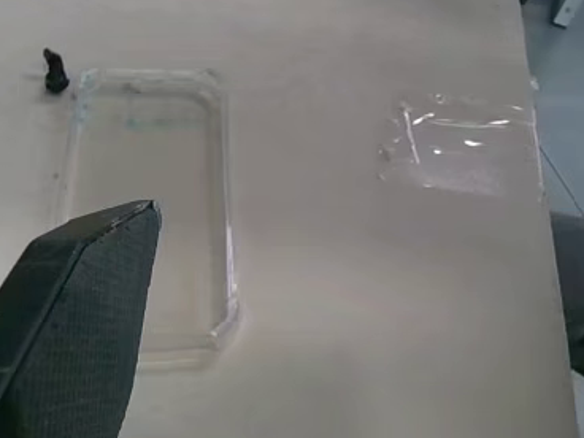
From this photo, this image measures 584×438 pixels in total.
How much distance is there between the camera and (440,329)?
210mm

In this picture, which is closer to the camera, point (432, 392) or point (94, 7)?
point (432, 392)

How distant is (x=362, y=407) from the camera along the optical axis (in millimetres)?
191

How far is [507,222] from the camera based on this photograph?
241 mm

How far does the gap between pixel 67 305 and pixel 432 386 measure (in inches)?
5.98

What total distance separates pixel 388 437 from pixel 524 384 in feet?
0.165

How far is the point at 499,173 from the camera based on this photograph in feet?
0.840

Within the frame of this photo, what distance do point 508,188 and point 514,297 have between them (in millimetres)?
52

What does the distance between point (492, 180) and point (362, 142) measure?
56 millimetres

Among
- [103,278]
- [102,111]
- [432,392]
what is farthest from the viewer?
[102,111]

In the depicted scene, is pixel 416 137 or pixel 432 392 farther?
pixel 416 137

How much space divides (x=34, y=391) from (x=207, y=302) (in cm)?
14.6

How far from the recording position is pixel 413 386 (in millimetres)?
197

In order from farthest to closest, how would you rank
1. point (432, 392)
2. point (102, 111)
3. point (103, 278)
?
point (102, 111) > point (432, 392) > point (103, 278)

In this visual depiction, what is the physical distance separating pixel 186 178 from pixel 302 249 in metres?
0.052

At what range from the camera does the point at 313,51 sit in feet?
0.944

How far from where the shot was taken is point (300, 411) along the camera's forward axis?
0.619ft

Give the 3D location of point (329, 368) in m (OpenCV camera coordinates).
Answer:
(0.012, 0.047, 0.198)

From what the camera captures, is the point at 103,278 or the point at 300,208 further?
the point at 300,208

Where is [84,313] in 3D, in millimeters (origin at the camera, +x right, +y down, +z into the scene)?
(-24, 11, 73)

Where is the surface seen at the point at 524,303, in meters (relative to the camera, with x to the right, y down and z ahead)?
(0.082, 0.030, 0.220)

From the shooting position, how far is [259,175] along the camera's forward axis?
24.2 cm

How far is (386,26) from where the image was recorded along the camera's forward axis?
30.5 cm
